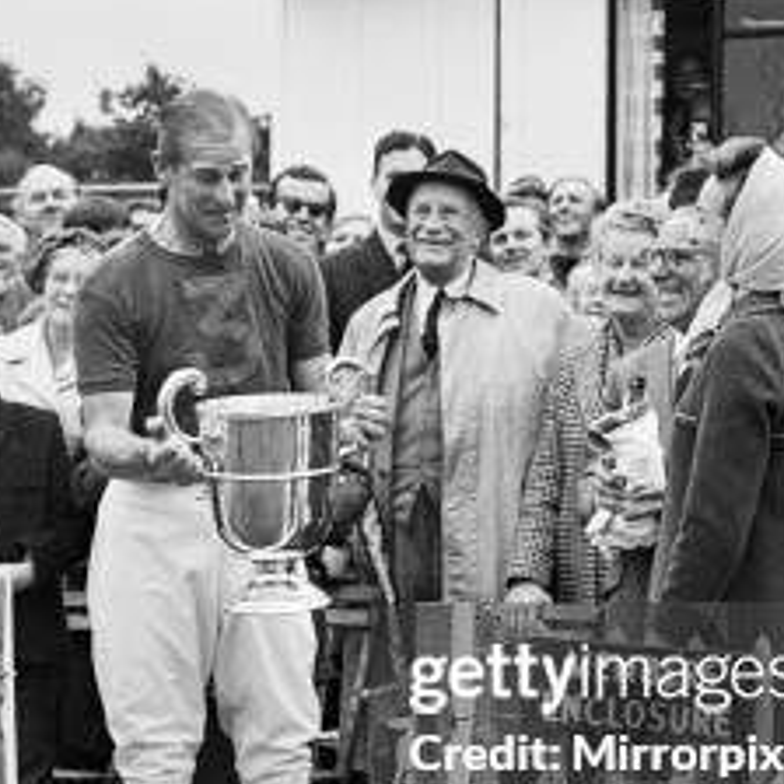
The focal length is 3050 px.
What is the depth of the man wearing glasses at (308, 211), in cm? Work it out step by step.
Opposite edges: (312, 166), (312, 256)
Actual size ≈ 37.7 cm
Apparent size = 256 − 166 = 90 px
Distance from the camera = focal length × actual size / apparent size = 3050 × 37.7 / 90 = 1277.6 cm
